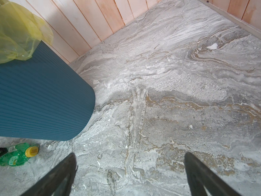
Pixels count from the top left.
**distance left right from fingers to the bin located at [31, 101] (centimetres)? A rough figure will do.**
18 cm to the left

**how far forward along the approach axis is the bin located at [31, 101] relative to the finger tips
Measure in centimetres. A rough figure will do.**
12 cm

